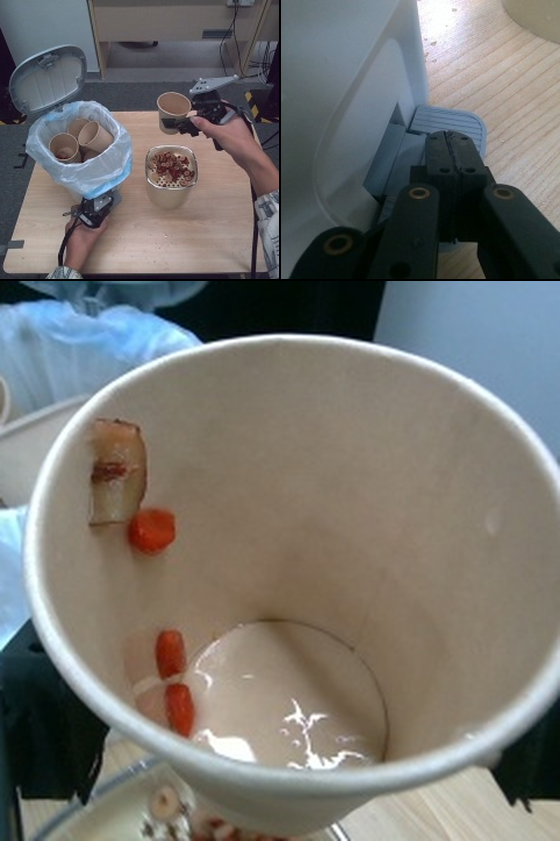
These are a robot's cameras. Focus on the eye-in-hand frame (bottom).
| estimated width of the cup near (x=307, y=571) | 0.07 m |
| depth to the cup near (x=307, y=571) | 0.16 m |
